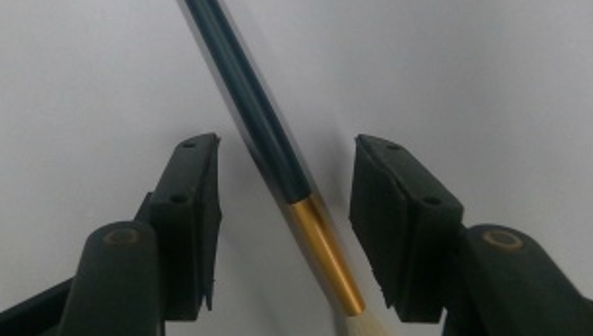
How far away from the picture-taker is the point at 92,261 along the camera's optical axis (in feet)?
0.19

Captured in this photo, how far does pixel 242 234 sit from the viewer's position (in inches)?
4.61

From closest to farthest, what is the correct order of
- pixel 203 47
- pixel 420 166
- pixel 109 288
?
pixel 109 288 < pixel 420 166 < pixel 203 47

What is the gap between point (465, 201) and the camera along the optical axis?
0.405 feet

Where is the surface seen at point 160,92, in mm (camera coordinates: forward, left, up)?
(106, 35, 20)

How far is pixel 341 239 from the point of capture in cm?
12.1

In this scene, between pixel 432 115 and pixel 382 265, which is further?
pixel 432 115

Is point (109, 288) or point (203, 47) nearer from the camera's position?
point (109, 288)

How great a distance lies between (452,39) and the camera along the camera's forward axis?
113 millimetres

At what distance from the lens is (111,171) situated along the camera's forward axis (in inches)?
4.28

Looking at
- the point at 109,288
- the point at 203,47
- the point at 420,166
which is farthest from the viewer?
the point at 203,47

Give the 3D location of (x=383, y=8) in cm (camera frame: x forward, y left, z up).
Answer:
(10.9, -2.2, 4.1)

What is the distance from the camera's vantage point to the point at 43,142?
10.5 cm

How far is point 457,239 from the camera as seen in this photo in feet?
0.24

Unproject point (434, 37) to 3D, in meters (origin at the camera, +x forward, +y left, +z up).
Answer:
(0.112, -0.035, 0.034)

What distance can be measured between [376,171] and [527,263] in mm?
30

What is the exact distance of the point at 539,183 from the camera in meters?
0.12

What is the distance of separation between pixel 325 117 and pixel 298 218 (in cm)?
2.8

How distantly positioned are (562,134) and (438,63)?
0.134 feet

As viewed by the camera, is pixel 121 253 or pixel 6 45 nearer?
pixel 121 253

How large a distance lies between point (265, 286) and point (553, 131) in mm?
90

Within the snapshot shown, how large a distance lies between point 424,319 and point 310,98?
0.06m

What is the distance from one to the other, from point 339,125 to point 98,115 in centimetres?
6.4
